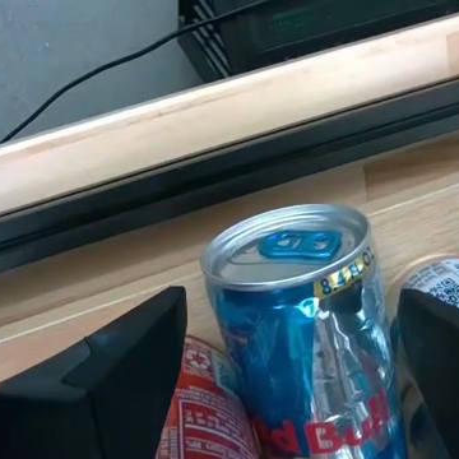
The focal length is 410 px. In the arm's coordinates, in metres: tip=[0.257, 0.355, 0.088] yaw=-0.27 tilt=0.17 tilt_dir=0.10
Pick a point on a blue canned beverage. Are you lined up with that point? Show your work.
Blue canned beverage: pixel (291, 268)
Spot straight below the gripper: (294, 305)
Gap right in the picture ≈ 0.000 m
Gap up in the picture ≈ 0.009 m
Picture right, in the arm's axes = (cos(yaw), sin(yaw)) = (cos(-0.27), sin(-0.27)) = (0.964, -0.267)
Picture up, in the arm's axes = (-sin(yaw), cos(yaw)) = (0.267, 0.964)
Move = gap right × picture right + gap up × picture up = 0.000 × (0.964, -0.267) + 0.009 × (0.267, 0.964) = (0.002, 0.009) m
New position = tip + move = (0.257, 0.355) + (0.002, 0.009) = (0.259, 0.364) m
Distance to move = √(0.002² + 0.009²) = 0.009 m
Lined up (within 0.02 m)? 0.009 < 0.02, so yes
